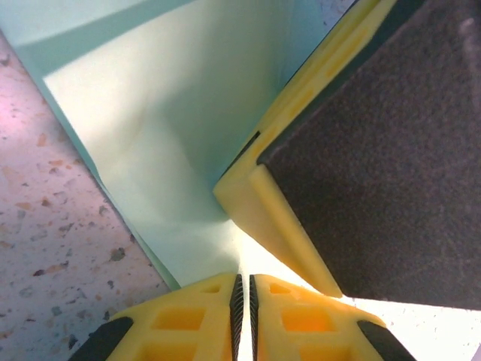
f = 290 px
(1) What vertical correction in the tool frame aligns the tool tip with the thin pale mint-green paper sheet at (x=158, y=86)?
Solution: 0.059 m up
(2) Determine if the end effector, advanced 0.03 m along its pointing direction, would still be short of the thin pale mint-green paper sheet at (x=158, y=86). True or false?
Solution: False
